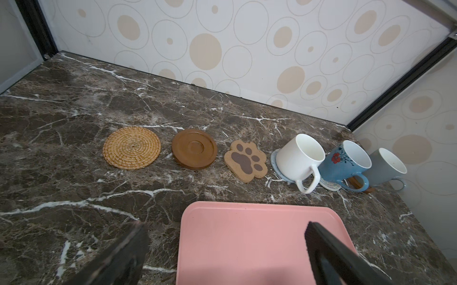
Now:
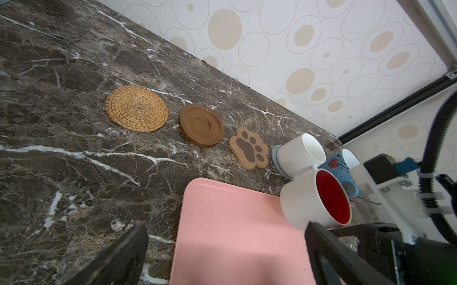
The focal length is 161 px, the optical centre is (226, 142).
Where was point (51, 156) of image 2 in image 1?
[59, 209]
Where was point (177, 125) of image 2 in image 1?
[170, 153]
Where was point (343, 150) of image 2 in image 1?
[345, 142]
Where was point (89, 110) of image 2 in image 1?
[89, 160]
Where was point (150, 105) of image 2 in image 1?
[143, 141]
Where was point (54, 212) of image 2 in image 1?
[65, 261]
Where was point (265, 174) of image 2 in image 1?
[265, 183]
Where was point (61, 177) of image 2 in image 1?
[69, 227]
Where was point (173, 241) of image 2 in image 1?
[175, 270]
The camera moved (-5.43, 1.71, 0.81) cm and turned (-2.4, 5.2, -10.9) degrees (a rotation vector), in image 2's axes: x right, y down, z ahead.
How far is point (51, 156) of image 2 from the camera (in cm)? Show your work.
Same point in image 1: (59, 209)
Lens distortion: small
Without the rotation = (59, 209) rotated by (2.4, -5.2, 10.9) degrees = (18, 171)
Shift in x = 18 - 51 = -33 px
Pixels from centre = 18 - 226 = -208 px
Depth = (focal length * move right - pixels from centre * move ahead) / shift = (161 * (-5.43) - (-208) * 0.81) / (-33) = (-874.23 - (-168.48)) / (-33) = -705.75 / (-33) = 21.4 cm
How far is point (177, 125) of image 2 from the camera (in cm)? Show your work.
Same point in image 1: (170, 153)
Lens distortion: small
Without the rotation = (170, 153) rotated by (2.4, -5.2, 10.9) degrees = (153, 134)
Shift in x = 153 - 177 = -24 px
Pixels from centre = 153 - 226 = -73 px
Depth = (focal length * move right - pixels from centre * move ahead) / shift = (161 * (-5.43) - (-73) * 0.81) / (-24) = (-874.23 - (-59.13)) / (-24) = -815.1 / (-24) = 34.0 cm
